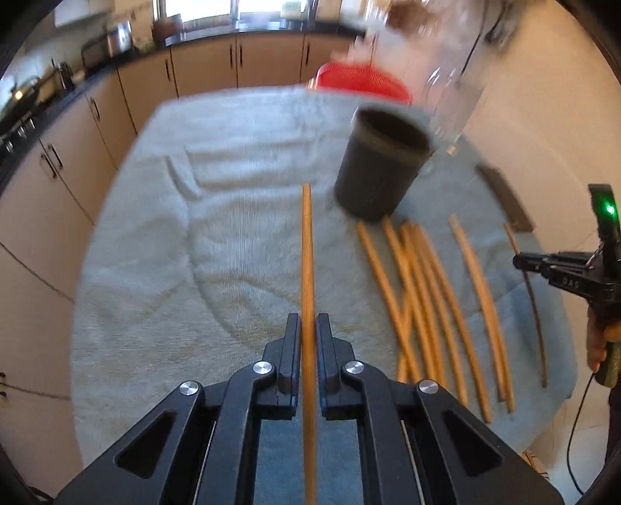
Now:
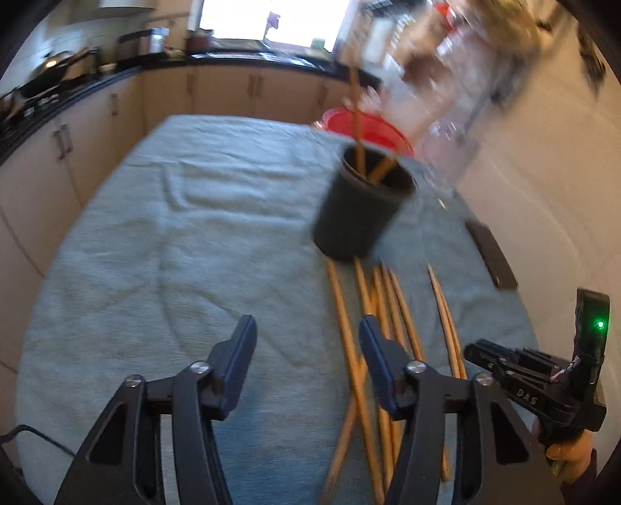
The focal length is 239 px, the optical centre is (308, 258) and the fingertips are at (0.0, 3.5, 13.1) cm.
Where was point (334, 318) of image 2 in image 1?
[373, 279]
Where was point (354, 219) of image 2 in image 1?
[379, 181]
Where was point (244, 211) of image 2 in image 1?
[263, 187]
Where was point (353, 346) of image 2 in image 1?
[395, 303]
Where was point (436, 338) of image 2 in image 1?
[467, 289]
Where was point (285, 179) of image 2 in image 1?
[296, 146]
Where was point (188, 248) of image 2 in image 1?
[216, 236]
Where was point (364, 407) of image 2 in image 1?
[412, 360]
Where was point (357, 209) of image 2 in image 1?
[382, 172]
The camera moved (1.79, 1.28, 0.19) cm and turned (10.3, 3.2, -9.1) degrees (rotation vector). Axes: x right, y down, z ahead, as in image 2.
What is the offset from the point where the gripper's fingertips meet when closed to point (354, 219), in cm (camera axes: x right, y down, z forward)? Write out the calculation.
Same point in image 1: (379, 181)
Lens distortion: too large to triangulate
Depth ~ 20.9 cm
Right of the camera = (x - centre x) * depth / focal length = (354 - 308) * 20.9 / 239 = 4.0 cm
Down from the camera = (y - centre y) * depth / focal length = (219 - 258) * 20.9 / 239 = -3.4 cm
From the fingertips = (right, down, depth) - fingertips = (4.0, -3.4, 20.9) - (0.0, 3.5, 13.1) = (4.0, -6.9, 7.8) cm
Would closing now pinch that exact spot? no
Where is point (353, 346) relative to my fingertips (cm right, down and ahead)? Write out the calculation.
Same point in image 1: (395, 303)
Lens distortion: too large to triangulate
Depth ~ 19.1 cm
Right of the camera ~ 3.8 cm
Down from the camera ~ 7.4 cm
From the fingertips = (right, down, depth) - fingertips = (3.8, 7.4, 19.1) - (0.0, 3.5, 13.1) = (3.8, 3.9, 6.0) cm
Would closing now pinch that exact spot? no
